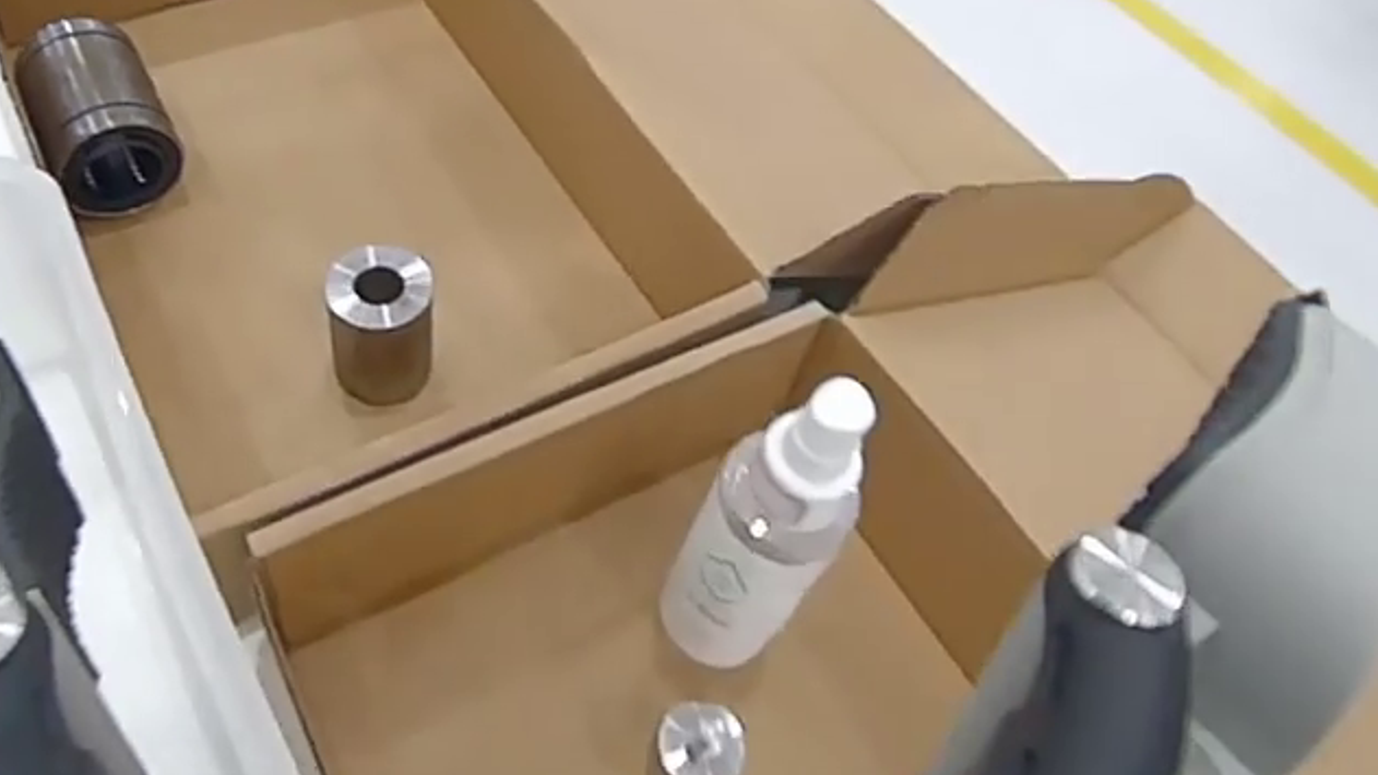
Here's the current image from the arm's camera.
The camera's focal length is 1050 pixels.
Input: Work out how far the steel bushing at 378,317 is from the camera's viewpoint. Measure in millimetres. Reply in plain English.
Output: From the lens, the steel bushing at 378,317 is about 370 mm away.
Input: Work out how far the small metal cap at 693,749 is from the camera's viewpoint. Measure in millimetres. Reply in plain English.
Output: From the lens, the small metal cap at 693,749 is about 298 mm away.
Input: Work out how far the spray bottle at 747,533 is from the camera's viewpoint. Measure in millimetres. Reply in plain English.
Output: From the lens, the spray bottle at 747,533 is about 290 mm away.
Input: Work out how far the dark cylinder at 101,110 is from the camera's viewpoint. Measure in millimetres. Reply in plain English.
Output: From the lens, the dark cylinder at 101,110 is about 412 mm away.
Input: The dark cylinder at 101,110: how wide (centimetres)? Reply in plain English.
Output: To fit around the dark cylinder at 101,110, the fingers should spread 5.0 cm.
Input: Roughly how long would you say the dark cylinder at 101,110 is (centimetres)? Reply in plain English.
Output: The longest side of the dark cylinder at 101,110 is approximately 8.5 cm.
